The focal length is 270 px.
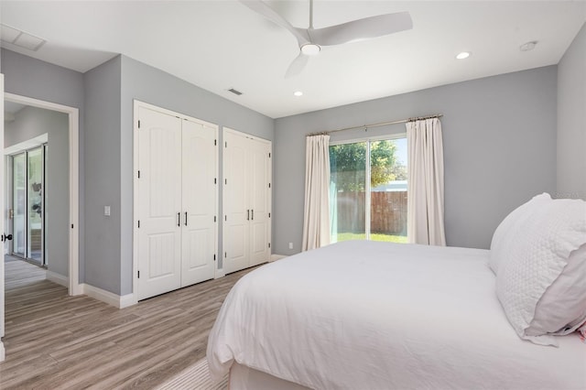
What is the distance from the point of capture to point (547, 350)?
0.90 meters

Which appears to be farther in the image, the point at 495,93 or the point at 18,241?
the point at 18,241

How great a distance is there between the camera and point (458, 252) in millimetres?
2320

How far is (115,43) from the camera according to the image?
279 centimetres

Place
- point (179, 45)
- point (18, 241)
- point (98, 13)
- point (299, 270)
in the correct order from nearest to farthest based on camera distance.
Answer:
point (299, 270)
point (98, 13)
point (179, 45)
point (18, 241)

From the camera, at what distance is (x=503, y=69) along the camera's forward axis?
3.31m

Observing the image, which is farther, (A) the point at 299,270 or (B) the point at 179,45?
(B) the point at 179,45

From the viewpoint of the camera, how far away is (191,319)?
2.69 metres

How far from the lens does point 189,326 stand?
101 inches

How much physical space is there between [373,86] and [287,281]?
3317 millimetres

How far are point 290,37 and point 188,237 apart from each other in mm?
2749

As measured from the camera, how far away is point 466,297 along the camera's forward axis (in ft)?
3.93

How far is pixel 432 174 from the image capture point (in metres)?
3.78

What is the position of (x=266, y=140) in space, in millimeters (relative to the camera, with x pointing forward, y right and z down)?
(5195, -499, -1042)

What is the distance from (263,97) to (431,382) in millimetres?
4071

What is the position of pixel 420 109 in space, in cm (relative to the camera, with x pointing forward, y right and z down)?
(398, 187, -125)

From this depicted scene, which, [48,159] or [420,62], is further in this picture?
[48,159]

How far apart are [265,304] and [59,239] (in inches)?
162

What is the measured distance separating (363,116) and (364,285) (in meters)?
3.64

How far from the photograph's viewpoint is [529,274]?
1.01 m

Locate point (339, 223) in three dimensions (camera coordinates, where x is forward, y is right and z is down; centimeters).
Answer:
(477, 81, 51)

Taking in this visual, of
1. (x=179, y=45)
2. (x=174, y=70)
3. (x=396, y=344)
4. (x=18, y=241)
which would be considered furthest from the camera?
(x=18, y=241)

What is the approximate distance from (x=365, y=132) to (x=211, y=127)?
2.45m
